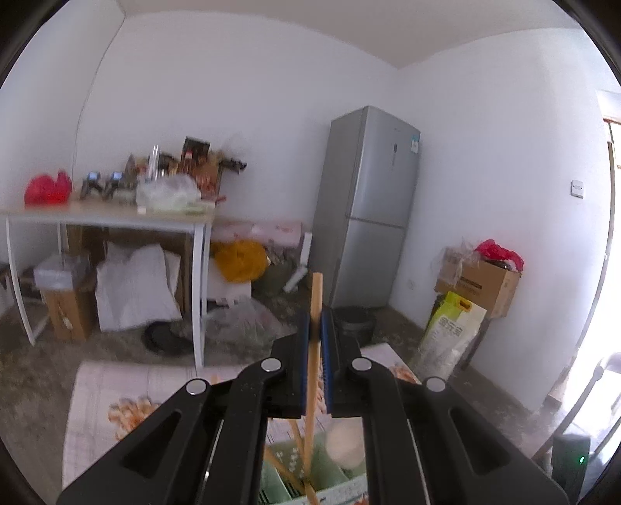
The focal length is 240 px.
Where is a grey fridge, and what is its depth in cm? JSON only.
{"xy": [361, 220], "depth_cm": 171.6}
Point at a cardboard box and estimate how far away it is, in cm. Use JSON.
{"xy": [490, 286], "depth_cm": 99.9}
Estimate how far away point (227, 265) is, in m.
1.54
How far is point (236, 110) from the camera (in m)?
1.68
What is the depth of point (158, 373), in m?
0.35
